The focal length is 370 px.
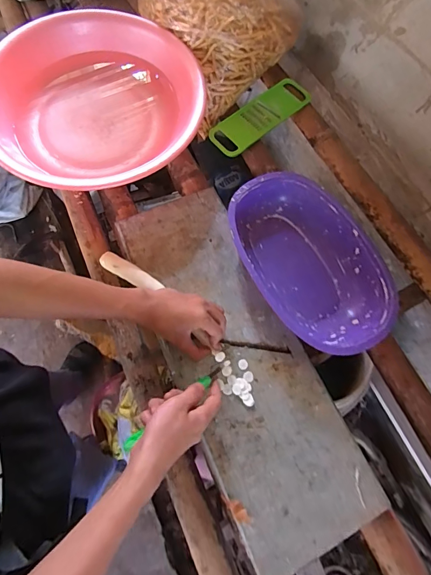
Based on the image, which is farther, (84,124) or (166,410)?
(84,124)

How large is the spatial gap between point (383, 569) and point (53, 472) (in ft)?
1.527

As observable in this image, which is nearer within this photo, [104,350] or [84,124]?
[84,124]

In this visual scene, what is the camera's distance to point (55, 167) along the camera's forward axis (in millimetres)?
613

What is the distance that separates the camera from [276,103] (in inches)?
30.64

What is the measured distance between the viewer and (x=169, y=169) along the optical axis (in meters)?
0.703

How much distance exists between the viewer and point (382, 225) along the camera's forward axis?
761 millimetres

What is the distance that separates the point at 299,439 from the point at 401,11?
73.2 centimetres

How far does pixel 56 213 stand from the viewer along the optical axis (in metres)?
1.570

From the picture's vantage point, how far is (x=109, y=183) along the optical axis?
0.537 metres

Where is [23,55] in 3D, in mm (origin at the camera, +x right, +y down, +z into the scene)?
(-389, -471, 611)

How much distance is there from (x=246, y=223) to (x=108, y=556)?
48.9 centimetres

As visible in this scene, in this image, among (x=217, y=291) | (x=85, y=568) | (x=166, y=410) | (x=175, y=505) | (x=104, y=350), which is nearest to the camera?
(x=85, y=568)

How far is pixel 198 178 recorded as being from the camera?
2.286ft

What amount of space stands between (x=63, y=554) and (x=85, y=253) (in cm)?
38.4

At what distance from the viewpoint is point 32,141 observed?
61.0cm

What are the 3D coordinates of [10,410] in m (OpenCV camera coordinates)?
(-0.285, 0.158, 0.526)

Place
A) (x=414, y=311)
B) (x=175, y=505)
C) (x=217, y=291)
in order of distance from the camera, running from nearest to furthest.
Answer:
(x=175, y=505), (x=217, y=291), (x=414, y=311)

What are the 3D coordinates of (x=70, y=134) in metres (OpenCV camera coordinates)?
(-0.288, -0.306, 0.649)

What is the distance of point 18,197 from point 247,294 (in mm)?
1227

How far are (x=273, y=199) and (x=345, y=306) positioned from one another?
0.219 m

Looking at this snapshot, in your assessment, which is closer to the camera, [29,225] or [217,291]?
[217,291]

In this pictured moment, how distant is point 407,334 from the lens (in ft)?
3.655
